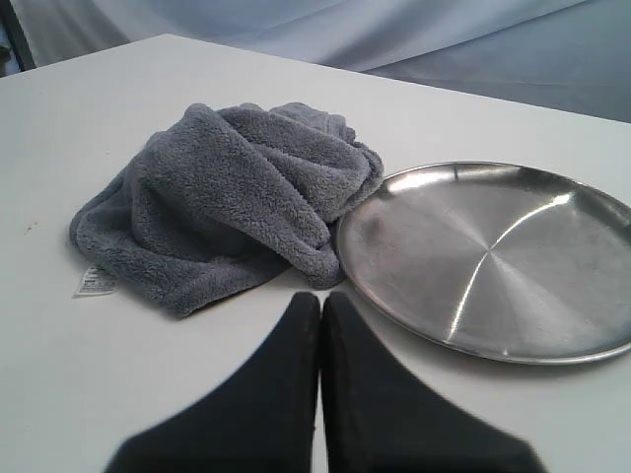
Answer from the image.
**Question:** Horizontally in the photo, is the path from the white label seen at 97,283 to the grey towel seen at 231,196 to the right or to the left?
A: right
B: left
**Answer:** A: right

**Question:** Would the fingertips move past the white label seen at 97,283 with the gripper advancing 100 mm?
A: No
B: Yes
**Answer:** A: No

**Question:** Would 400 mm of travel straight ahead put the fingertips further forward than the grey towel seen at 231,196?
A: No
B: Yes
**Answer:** B: Yes

